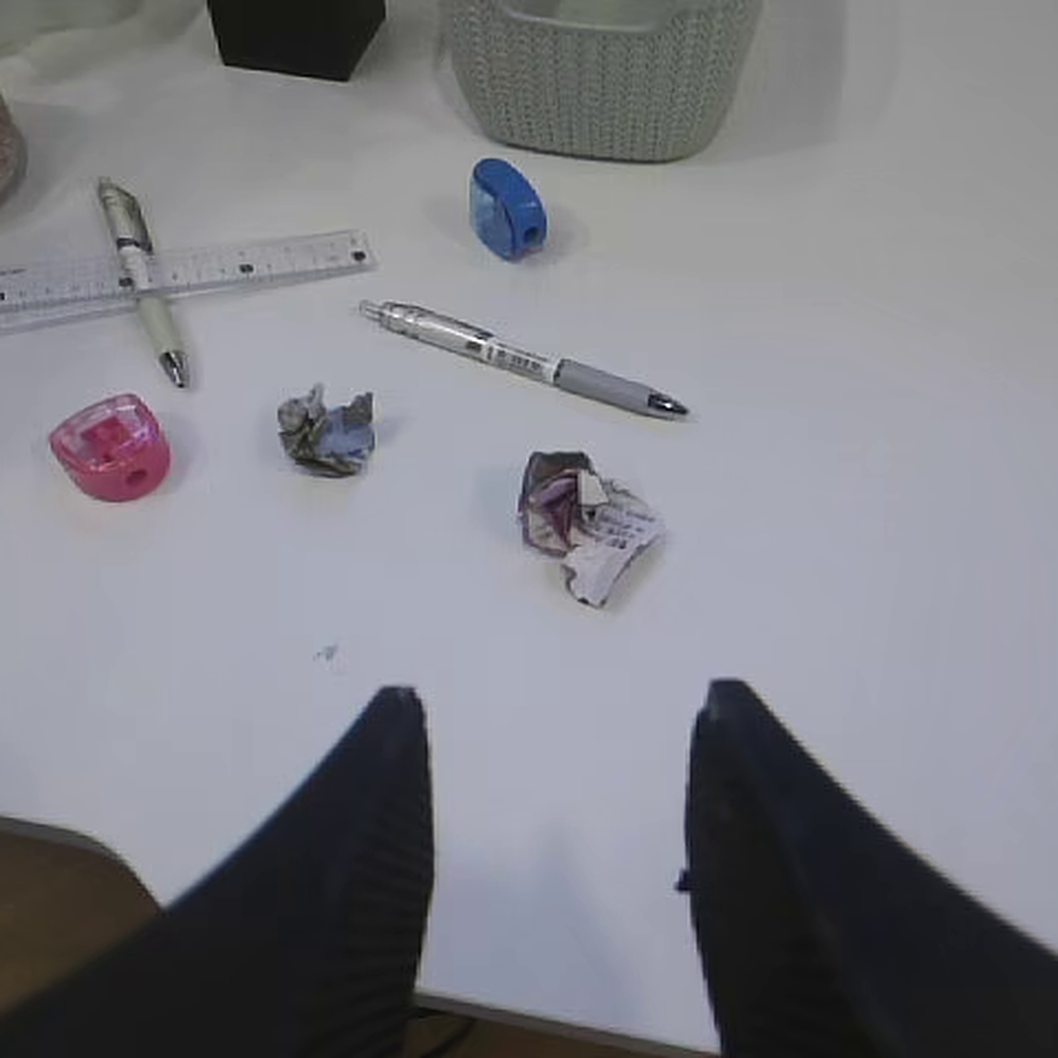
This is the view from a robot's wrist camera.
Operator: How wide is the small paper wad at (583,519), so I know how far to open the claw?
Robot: Somewhere near 4.8 cm.
